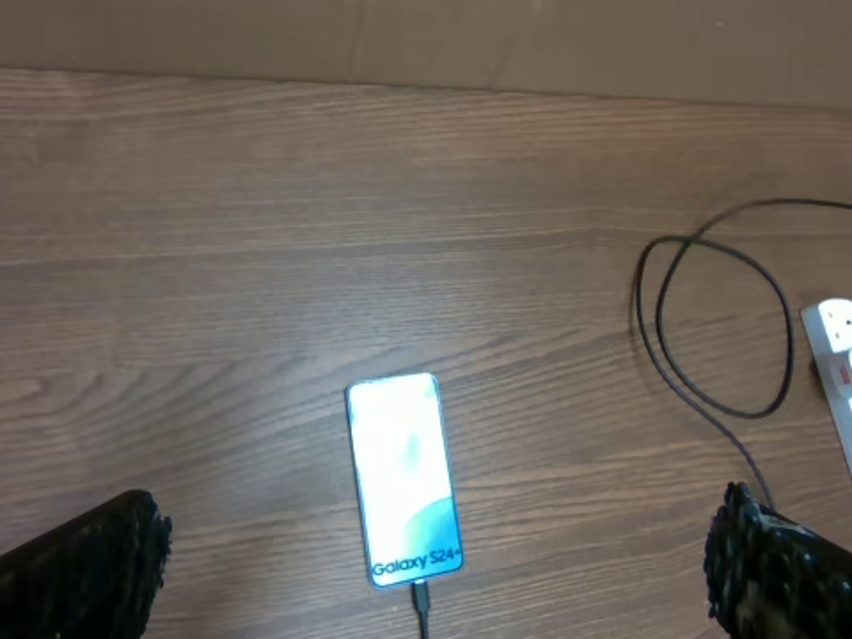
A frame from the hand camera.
How broad is the phone?
1. 5 cm
2. 8 cm
Answer: 2
What would the phone measure tip to tip?
1. 140 cm
2. 68 cm
3. 33 cm
4. 16 cm
Answer: 4
